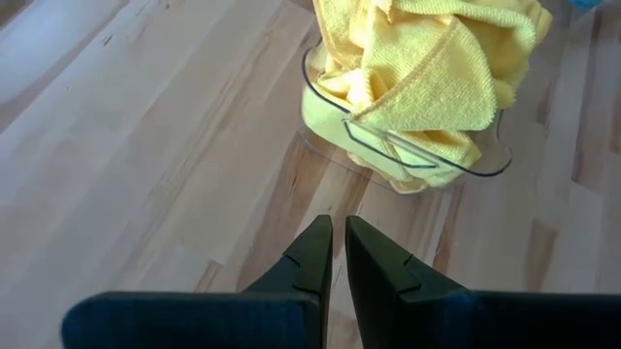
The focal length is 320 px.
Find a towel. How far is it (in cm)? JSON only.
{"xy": [430, 86], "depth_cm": 18.9}
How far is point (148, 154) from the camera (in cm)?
28.7
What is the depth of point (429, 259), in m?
0.305
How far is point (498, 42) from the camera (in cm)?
23.1
